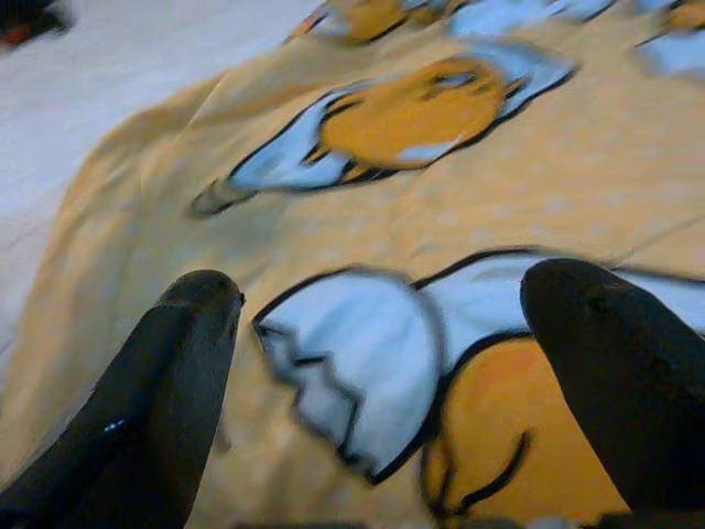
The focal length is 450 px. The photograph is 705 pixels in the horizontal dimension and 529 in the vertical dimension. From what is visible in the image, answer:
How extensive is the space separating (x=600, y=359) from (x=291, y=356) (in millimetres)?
184

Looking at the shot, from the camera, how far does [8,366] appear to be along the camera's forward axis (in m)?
0.283

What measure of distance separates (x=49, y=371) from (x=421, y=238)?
0.792 ft

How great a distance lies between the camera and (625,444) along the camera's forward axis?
0.073m

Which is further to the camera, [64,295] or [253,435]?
[64,295]

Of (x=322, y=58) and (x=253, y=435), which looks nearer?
(x=253, y=435)

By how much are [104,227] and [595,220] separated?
1.018ft

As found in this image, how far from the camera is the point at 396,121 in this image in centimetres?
33.4

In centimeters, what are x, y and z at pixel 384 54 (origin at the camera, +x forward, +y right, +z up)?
(43.1, 3.2, 20.0)

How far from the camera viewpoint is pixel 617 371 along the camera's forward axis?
0.237ft

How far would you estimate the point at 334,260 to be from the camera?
0.868 ft

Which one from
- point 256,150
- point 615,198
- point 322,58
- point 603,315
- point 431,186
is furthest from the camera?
point 322,58

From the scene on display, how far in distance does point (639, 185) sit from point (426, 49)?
26.7cm

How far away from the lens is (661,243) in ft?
0.723

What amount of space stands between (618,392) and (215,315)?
0.072 meters

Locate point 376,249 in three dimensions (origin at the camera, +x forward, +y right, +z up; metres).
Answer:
(0.263, 0.014, 0.007)

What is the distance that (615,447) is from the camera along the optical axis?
0.076 meters

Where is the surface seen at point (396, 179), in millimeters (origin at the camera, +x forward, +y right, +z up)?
(295, 29, 54)

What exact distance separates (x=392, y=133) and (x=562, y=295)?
10.16 inches

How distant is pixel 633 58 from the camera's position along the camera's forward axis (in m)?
0.343

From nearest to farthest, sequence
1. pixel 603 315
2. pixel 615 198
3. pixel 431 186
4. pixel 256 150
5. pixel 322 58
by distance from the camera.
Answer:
pixel 603 315 < pixel 615 198 < pixel 431 186 < pixel 256 150 < pixel 322 58

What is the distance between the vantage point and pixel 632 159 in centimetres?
26.4

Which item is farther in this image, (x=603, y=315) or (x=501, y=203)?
(x=501, y=203)
